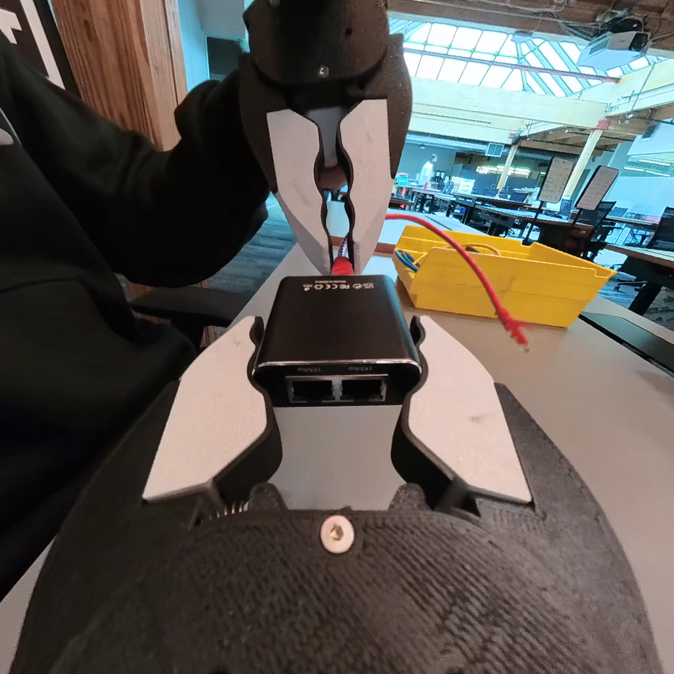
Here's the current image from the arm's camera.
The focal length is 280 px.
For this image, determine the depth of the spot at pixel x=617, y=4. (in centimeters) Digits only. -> 357
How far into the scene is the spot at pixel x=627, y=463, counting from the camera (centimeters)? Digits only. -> 23
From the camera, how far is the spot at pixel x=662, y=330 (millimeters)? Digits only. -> 526
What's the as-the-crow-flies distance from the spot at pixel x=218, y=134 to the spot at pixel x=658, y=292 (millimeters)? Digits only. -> 2756
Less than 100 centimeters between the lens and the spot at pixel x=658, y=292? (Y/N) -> N
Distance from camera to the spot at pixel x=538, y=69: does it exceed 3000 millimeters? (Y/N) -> Y
